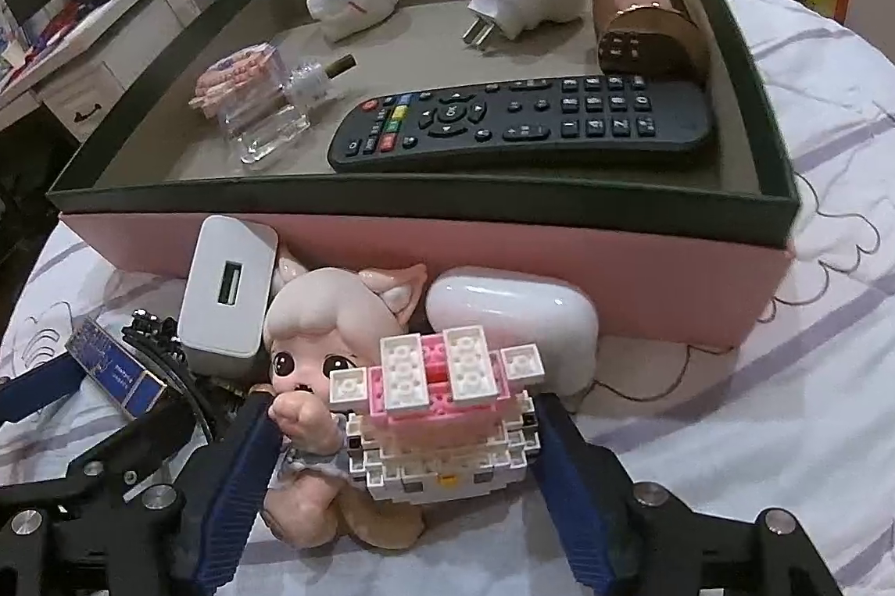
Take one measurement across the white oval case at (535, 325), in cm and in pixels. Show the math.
Real size ≈ 4.2 cm
Edge pixels: (442, 275), (596, 358)
Size in the image = √((596 − 442)² + (358 − 275)²) = 175 px
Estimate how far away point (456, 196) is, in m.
0.106
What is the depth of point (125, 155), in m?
0.225
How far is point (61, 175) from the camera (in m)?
0.192
